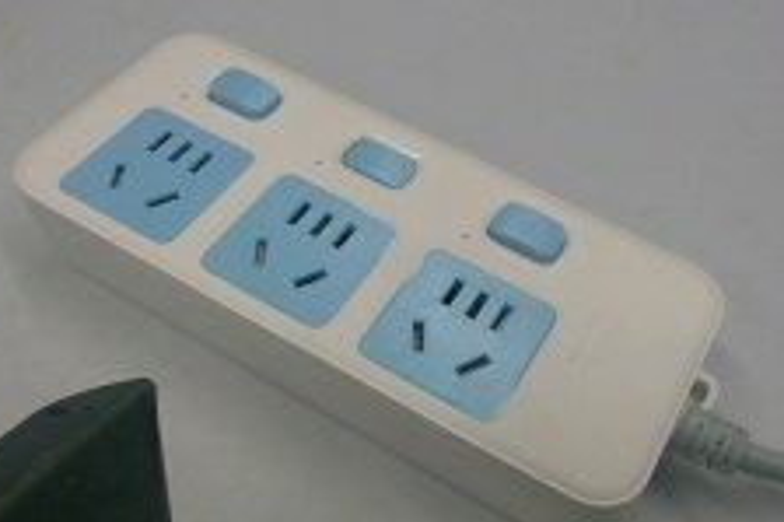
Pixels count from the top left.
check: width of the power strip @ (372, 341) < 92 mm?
Yep.
